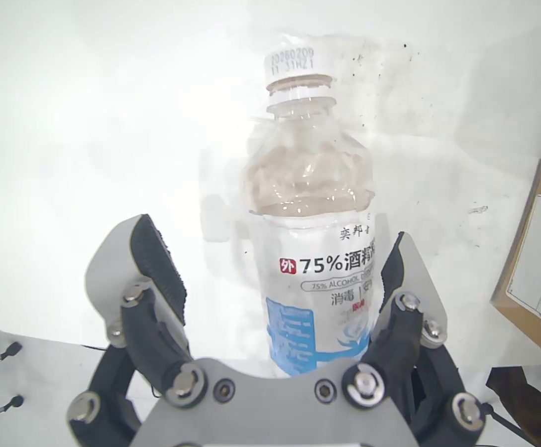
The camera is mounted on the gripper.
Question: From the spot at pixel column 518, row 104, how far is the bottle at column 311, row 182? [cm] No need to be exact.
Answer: Around 15 cm

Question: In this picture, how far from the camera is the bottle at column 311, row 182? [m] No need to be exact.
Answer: Around 0.09 m

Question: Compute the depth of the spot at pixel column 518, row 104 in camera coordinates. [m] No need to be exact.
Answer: Around 0.13 m

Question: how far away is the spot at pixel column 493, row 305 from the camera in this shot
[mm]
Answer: Around 171 mm

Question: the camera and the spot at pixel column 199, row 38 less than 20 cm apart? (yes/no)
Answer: Yes

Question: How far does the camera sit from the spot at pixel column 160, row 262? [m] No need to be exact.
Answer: Around 0.11 m

